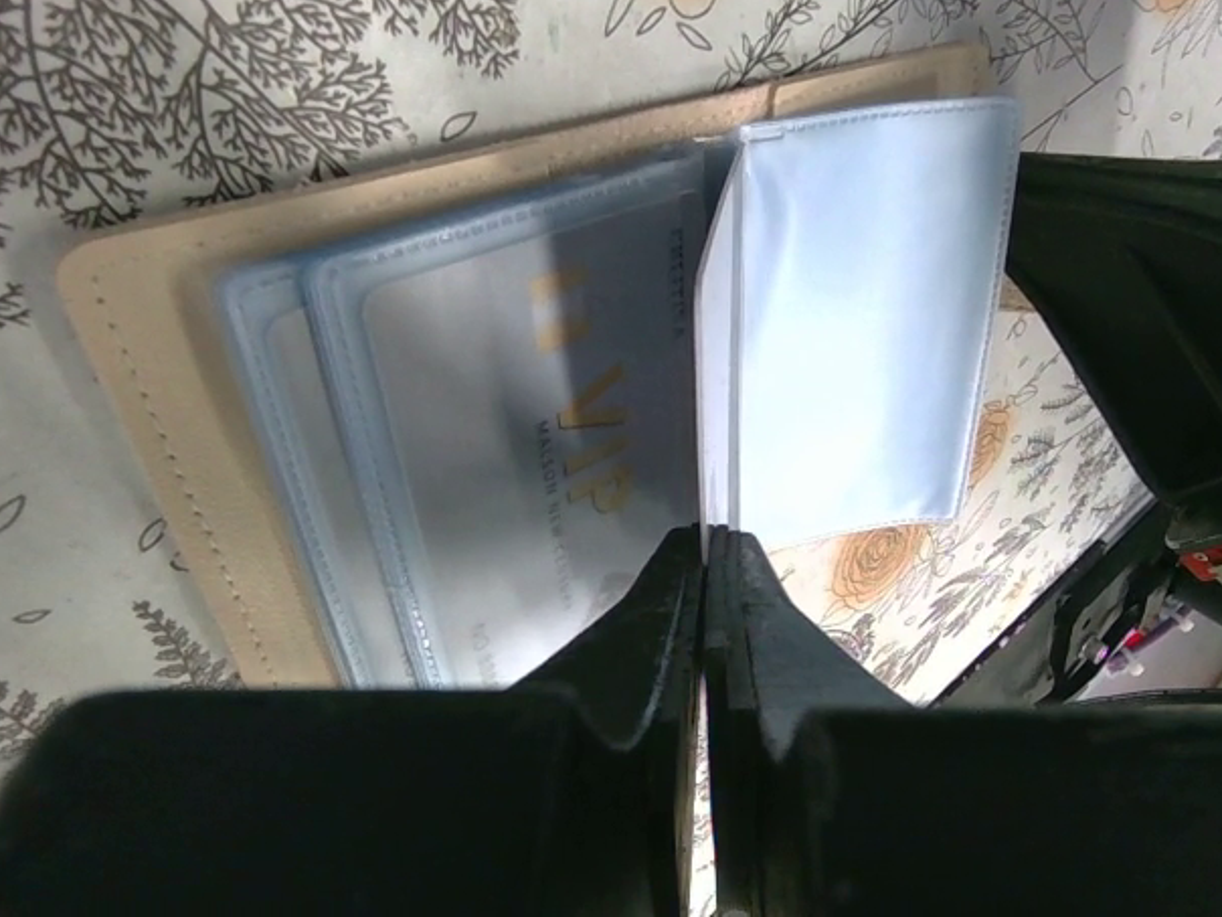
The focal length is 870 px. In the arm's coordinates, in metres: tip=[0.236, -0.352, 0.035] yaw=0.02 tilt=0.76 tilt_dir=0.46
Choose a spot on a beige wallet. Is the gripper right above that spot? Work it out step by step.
Beige wallet: at (136, 278)
Where the gripper would land: (646, 501)
Offset right in the image ≈ -0.064 m
Offset up in the image ≈ 0.060 m
Image right, in the arm's axes = (cos(yaw), sin(yaw)) = (cos(0.02), sin(0.02)) = (1.000, 0.020)
Image up, in the arm's axes = (-sin(yaw), cos(yaw)) = (-0.020, 1.000)
Move = offset right × image right + offset up × image up = -0.064 × (1.000, 0.020) + 0.060 × (-0.020, 1.000) = (-0.065, 0.059) m
Target = tip + move = (0.236, -0.352) + (-0.065, 0.059) = (0.171, -0.293) m
Length of the move = √((-0.065)² + 0.059²) = 0.088 m
Lined up (within 0.02 m)? 0.088 ≥ 0.02, so no
